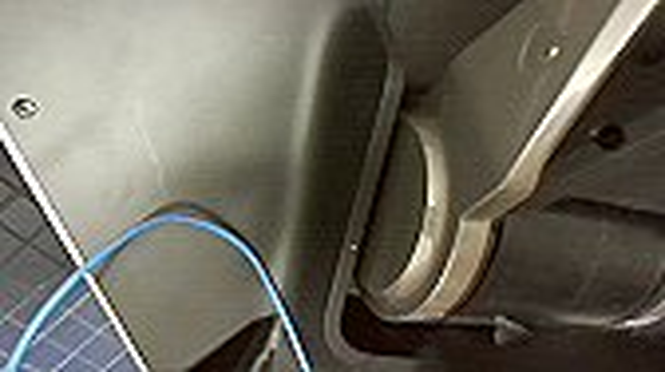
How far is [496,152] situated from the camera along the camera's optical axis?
0.487 feet

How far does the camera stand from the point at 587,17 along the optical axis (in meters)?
0.126

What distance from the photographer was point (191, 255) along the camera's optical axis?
0.702ft

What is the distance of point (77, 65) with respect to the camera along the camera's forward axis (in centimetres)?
18.1

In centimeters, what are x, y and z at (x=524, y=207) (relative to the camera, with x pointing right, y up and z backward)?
(8.6, -0.5, -15.4)

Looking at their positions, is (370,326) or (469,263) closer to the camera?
(469,263)

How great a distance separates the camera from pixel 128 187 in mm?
197

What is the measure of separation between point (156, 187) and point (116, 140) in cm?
3.2

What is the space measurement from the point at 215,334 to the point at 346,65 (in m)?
0.186

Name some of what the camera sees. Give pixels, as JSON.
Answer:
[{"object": "thin blue cable", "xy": [195, 223]}]

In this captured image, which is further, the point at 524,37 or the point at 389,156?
the point at 389,156

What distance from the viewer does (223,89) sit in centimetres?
20.5

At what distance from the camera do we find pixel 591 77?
125 mm

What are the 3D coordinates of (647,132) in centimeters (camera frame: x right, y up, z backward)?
(10.6, 2.1, -11.7)

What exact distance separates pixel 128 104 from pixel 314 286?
15.1 centimetres

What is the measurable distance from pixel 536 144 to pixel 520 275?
72 millimetres

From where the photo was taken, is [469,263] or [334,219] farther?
[334,219]

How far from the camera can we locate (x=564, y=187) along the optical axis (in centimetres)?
14.0
